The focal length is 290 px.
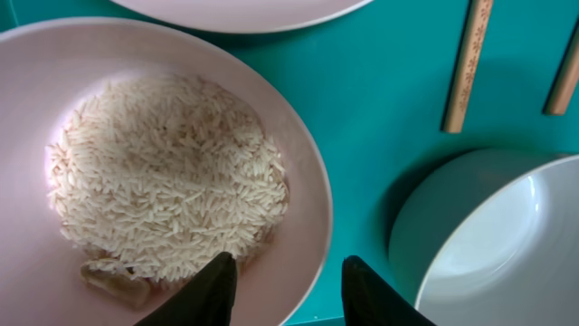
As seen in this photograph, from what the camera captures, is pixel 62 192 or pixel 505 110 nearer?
pixel 62 192

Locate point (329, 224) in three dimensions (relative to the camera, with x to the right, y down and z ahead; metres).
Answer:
(0.012, 0.019, 0.093)

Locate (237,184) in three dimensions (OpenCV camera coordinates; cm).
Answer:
(-2.2, 0.8, 12.3)

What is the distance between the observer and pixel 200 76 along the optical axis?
0.109 m

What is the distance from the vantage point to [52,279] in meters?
0.111

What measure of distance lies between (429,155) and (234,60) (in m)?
0.113

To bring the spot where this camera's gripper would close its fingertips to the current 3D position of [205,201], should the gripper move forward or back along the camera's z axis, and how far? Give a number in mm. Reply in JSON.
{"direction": "forward", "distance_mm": 25}

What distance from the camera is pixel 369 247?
0.535 feet

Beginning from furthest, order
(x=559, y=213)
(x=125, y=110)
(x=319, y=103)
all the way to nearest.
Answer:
(x=559, y=213), (x=319, y=103), (x=125, y=110)

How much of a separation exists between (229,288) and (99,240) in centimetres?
6.9

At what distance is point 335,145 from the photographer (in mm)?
141

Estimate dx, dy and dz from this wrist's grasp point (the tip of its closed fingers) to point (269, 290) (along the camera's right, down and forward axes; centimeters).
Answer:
(-0.7, 1.6, 2.1)

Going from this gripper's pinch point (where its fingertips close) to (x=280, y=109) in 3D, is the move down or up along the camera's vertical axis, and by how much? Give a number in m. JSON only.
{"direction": "up", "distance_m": 0.051}

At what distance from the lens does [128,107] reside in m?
0.112

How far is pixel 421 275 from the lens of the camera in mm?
114

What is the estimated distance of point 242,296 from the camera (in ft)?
0.401

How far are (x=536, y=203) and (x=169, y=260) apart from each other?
19.4cm

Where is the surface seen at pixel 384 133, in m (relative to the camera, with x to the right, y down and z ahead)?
(0.046, -0.015, 0.143)

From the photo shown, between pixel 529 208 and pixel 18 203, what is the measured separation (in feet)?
0.799

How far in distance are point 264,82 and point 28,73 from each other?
6.8cm

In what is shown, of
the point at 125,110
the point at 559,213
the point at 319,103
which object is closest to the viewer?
the point at 125,110

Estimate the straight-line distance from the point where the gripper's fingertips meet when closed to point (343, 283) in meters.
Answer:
0.020

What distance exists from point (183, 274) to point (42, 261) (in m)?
0.052

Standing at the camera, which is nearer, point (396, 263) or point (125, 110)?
point (125, 110)

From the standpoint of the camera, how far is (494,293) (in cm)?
17.5

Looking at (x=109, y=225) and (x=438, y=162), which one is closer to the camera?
(x=109, y=225)

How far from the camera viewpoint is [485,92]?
143 millimetres
